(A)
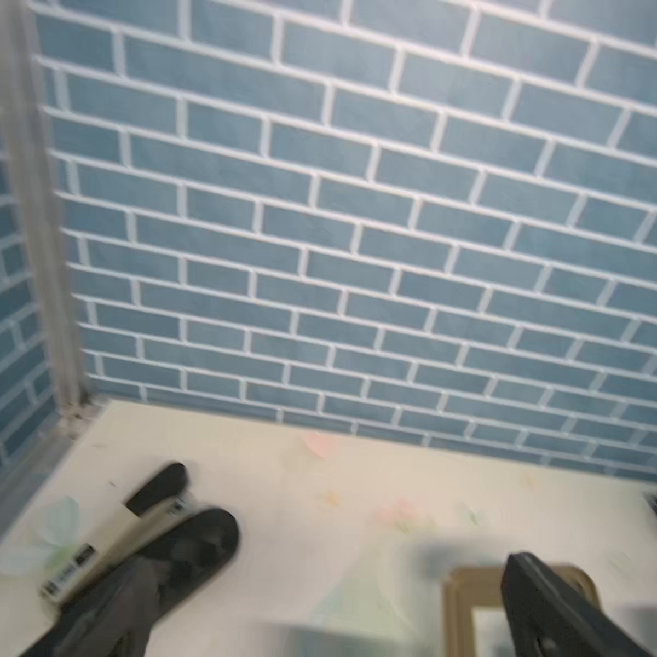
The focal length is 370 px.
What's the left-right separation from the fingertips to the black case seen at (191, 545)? Roughly 132 mm to the left for the black case seen at (191, 545).
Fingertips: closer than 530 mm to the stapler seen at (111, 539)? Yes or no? Yes
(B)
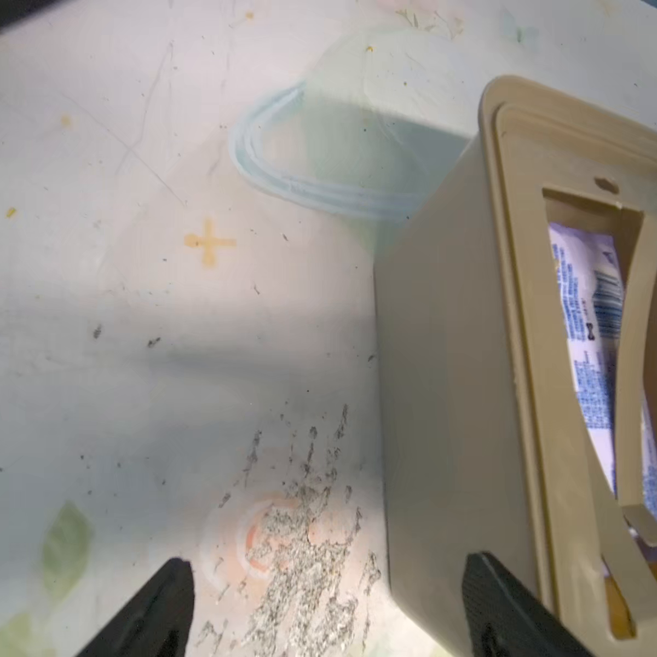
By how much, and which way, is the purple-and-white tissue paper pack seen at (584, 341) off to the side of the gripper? Roughly 98 mm to the right for the purple-and-white tissue paper pack seen at (584, 341).
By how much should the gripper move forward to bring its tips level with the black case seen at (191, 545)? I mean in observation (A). 176 mm in the pointing direction.
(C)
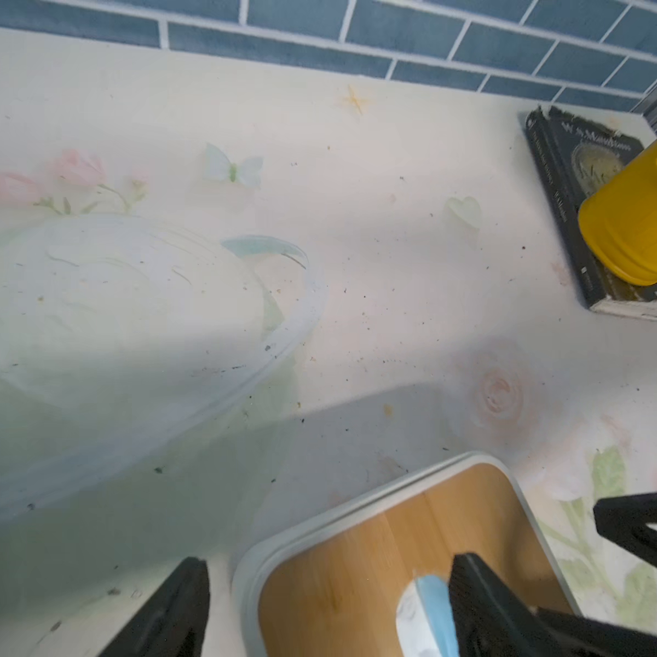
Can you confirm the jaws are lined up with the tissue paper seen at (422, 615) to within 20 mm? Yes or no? No
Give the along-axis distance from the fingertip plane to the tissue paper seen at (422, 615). 14 mm ahead.
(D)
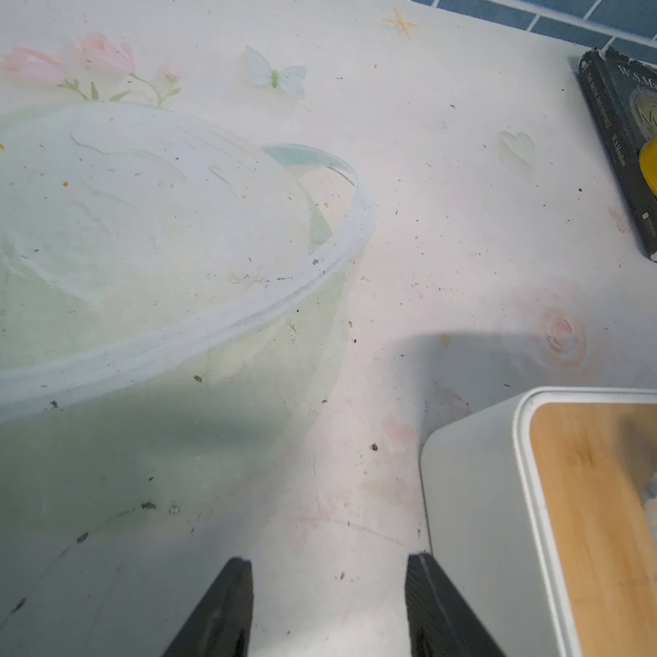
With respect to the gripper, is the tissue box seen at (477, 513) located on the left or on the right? Right.
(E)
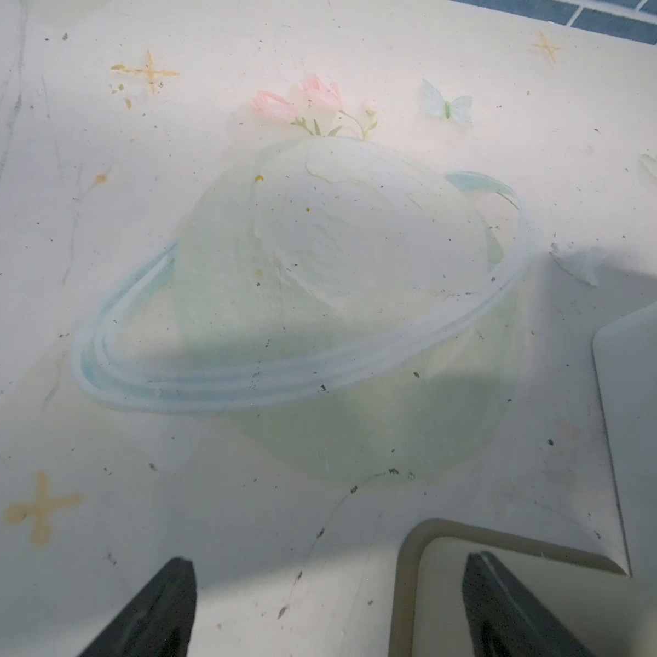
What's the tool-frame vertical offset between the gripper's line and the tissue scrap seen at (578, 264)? 26 mm up.
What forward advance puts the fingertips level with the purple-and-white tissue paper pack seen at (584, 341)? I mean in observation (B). Approximately 65 mm.
